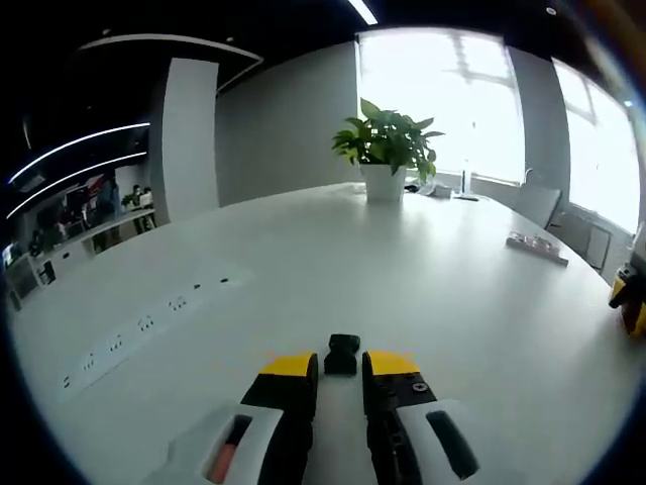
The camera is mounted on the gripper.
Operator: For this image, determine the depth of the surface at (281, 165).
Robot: 231.7cm.
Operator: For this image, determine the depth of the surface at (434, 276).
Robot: 22.8cm.
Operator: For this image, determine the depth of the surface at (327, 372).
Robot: 11.6cm.
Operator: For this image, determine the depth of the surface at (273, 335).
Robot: 15.2cm.
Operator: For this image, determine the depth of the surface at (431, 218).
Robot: 49.5cm.
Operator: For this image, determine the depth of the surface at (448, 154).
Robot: 164.8cm.
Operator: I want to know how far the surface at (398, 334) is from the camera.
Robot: 14.9cm.
